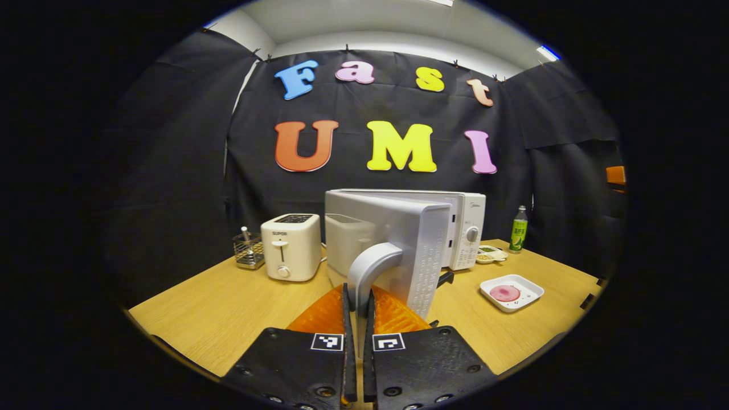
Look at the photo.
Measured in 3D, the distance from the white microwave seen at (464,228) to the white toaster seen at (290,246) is 16.1 in.
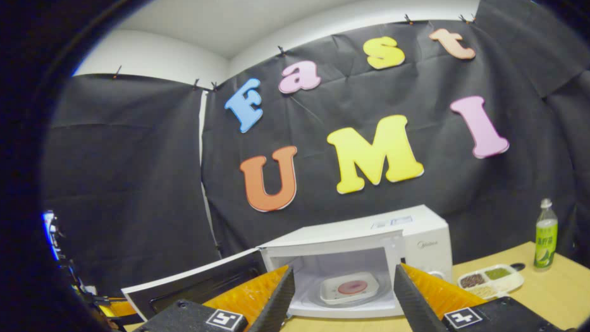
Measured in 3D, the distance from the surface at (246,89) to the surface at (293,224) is 37.0 in.
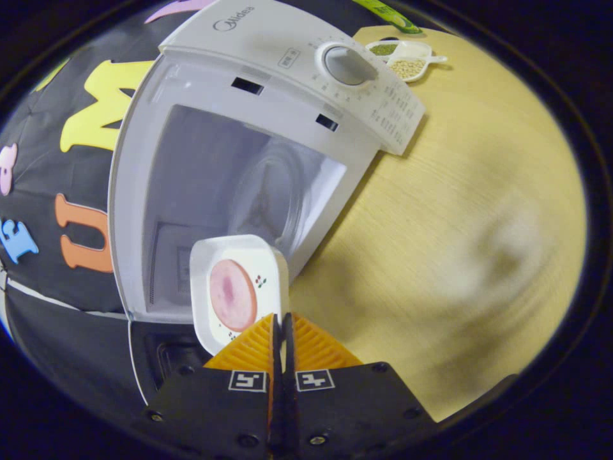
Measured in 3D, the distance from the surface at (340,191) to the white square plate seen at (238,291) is 6.2 in.
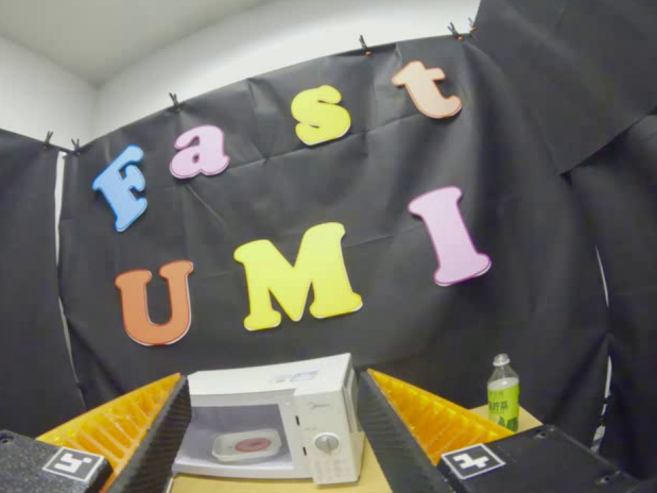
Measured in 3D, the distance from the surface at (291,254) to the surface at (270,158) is 15.1 in.
